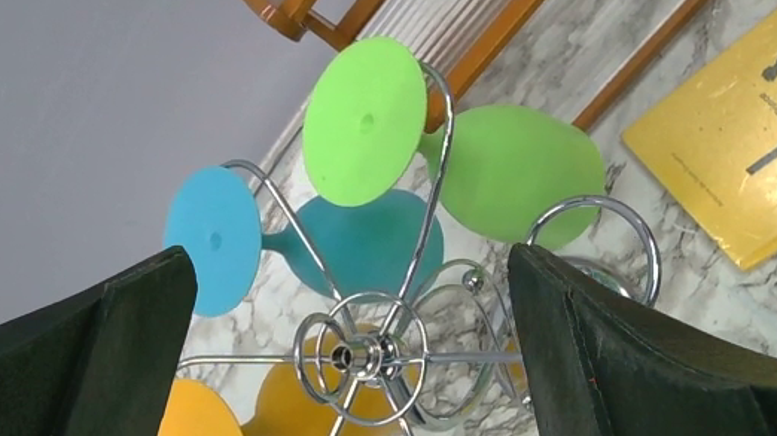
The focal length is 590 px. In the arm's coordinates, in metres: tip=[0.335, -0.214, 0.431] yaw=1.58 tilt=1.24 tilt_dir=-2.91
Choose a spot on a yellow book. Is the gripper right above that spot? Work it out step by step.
Yellow book: at (746, 143)
Spot straight below the gripper: (639, 326)
Error right in the picture: about 0.101 m
Error up in the picture: about 0.134 m
Picture right, in the arm's axes = (cos(yaw), sin(yaw)) = (cos(1.58), sin(1.58)) = (-0.009, 1.000)
Picture up, in the arm's axes = (-sin(yaw), cos(yaw)) = (-1.000, -0.009)
Move = error right * picture right + error up * picture up = 0.101 * (-0.009, 1.000) + 0.134 * (-1.000, -0.009) = (-0.135, 0.100) m
Goal = tip + move = (0.335, -0.214) + (-0.135, 0.100) = (0.200, -0.114) m
Length of the move = sqrt((-0.135)^2 + 0.100^2) = 0.168 m
Lined up (within 0.02 m)? 0.168 >= 0.02, so no
